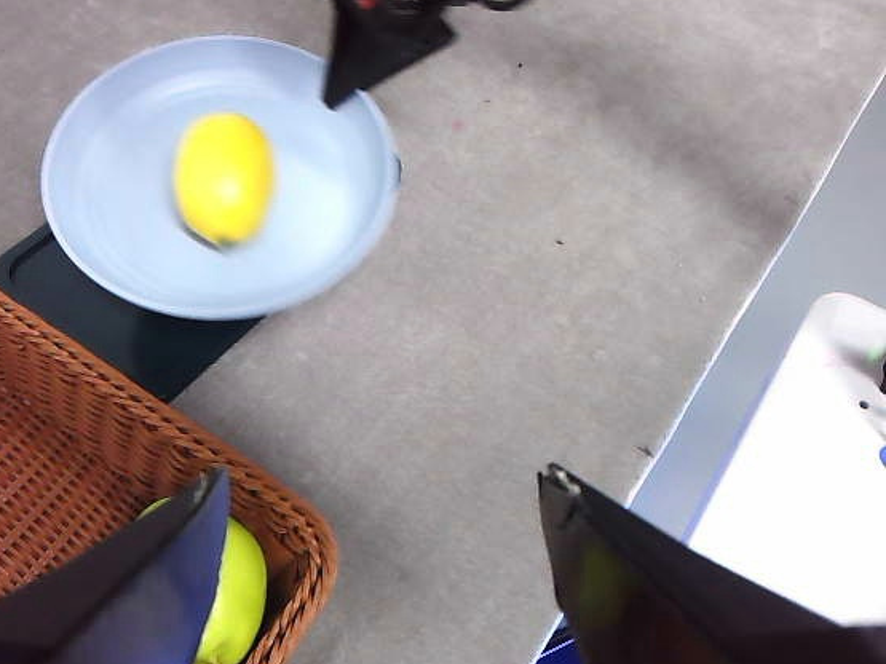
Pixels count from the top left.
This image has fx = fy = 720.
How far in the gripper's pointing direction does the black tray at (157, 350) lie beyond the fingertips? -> 31.9 cm
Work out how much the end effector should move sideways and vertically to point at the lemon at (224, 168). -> left by 10.6 cm, up by 1.3 cm
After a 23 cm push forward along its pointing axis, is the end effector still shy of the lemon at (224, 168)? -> yes
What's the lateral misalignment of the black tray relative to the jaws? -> left by 14.7 cm
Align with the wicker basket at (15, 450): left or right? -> left
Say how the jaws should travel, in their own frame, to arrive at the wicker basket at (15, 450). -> left by 21.6 cm, down by 13.5 cm, forward by 26.0 cm
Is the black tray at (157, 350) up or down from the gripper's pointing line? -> down
